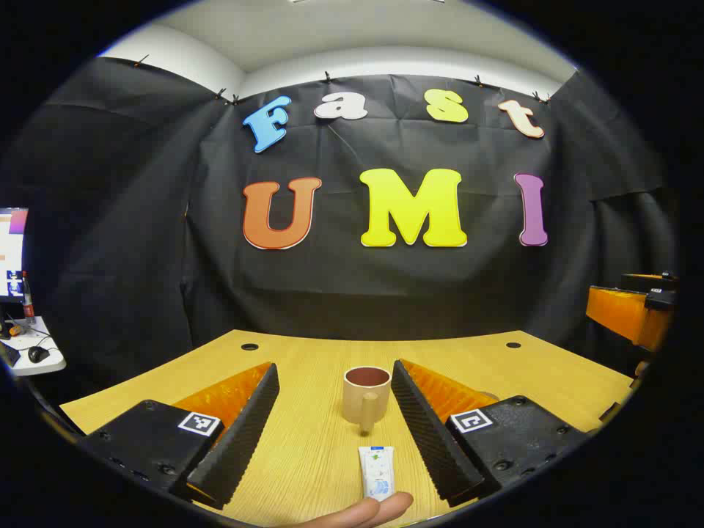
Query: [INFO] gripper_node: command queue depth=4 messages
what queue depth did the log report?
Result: 4 messages
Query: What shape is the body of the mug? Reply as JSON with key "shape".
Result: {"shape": "cylindrical"}
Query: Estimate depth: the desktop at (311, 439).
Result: Around 23.7 cm.
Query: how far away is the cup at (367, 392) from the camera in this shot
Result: Maybe 27.5 cm.
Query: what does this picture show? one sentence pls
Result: A fisheye view of a gripper over a wooden table holding a mug and a small white tube, in front of a black curtain with colourful letters.
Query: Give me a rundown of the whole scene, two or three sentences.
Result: A two-jawed gripper with orange and black fingers reaches over a light wooden table, with a mug between the jaws and a white tube nearer the camera. A person's fingers show at the bottom edge. Behind the table hangs a black cloth with colourful letters reading "Fast UMI".
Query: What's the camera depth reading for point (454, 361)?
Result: Maybe 51.8 cm.
